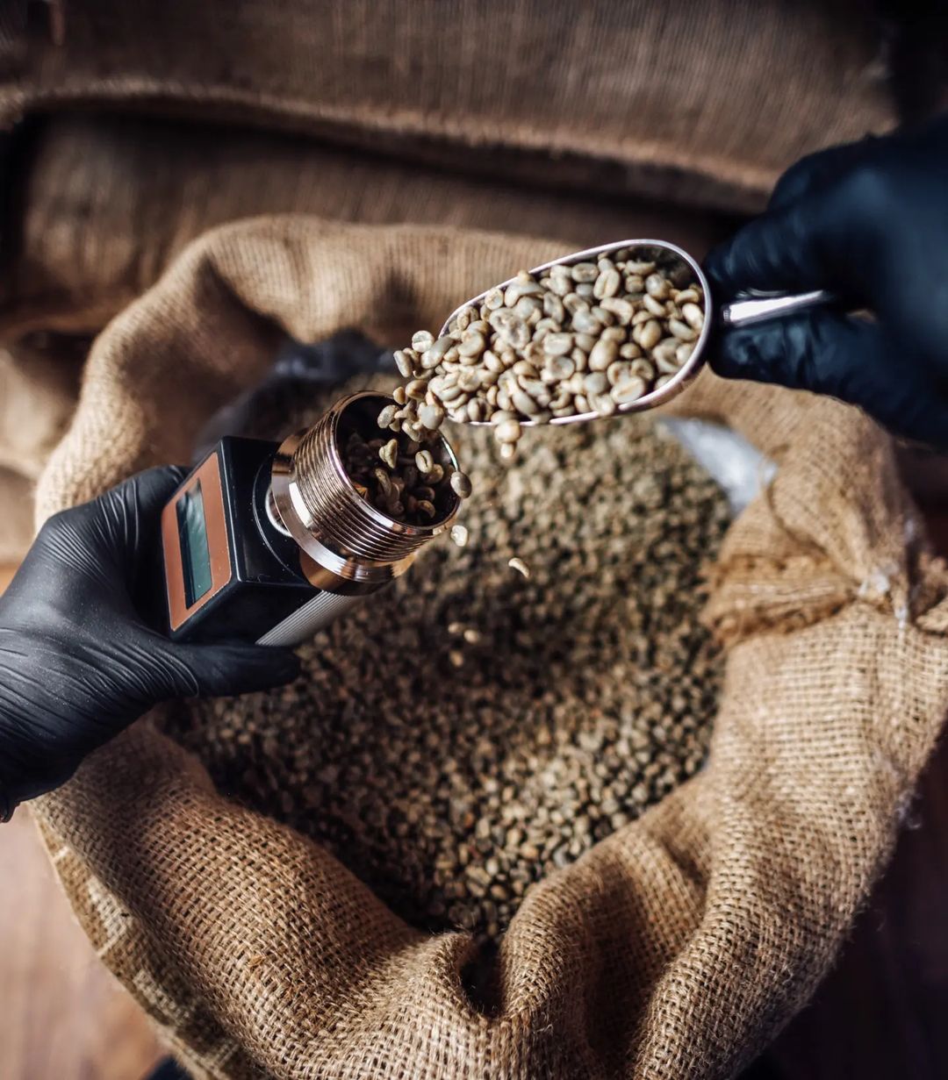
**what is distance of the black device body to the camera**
60.8 cm.

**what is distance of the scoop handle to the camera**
62.3 cm.

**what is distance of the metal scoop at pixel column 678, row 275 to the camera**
64.3 cm.

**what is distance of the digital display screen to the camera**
64.5 cm.

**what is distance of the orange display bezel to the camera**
62.0 cm.

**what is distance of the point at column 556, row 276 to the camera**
63.0 cm.

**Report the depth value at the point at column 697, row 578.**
81.8 cm.

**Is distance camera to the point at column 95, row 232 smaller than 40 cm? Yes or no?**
No.

